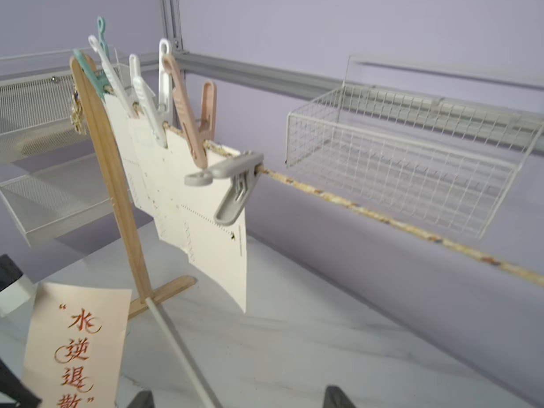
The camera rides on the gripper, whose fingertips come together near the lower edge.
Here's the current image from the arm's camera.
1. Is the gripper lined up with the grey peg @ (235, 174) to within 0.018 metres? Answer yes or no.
No.
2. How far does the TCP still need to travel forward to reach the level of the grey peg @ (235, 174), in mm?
99 millimetres.
